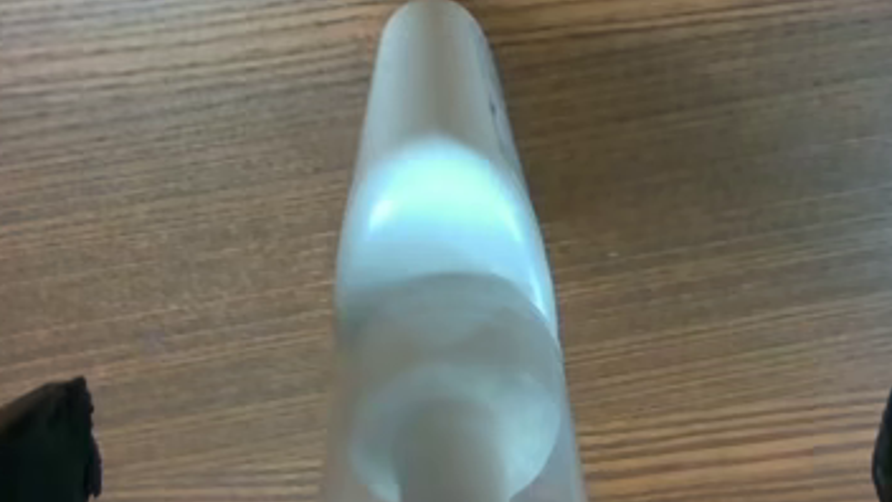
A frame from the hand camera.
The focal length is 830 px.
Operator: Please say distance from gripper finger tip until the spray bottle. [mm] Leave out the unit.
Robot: 13
